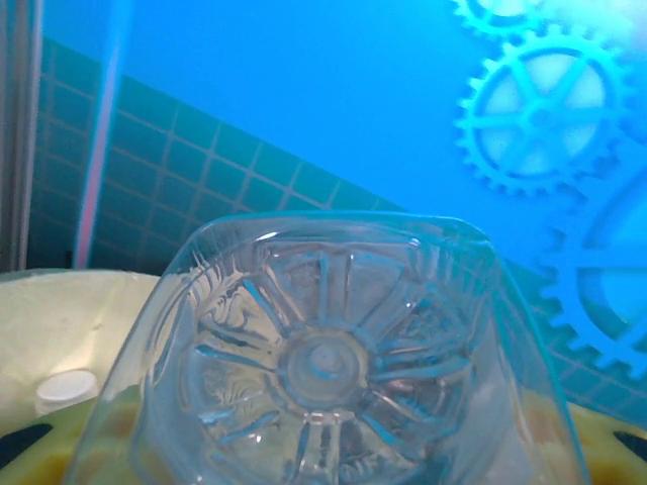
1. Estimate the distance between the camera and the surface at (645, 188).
31.3 centimetres
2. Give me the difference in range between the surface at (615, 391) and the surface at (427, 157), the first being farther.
8.0 centimetres
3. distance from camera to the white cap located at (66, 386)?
29.2 centimetres
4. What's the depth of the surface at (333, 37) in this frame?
29.5 centimetres
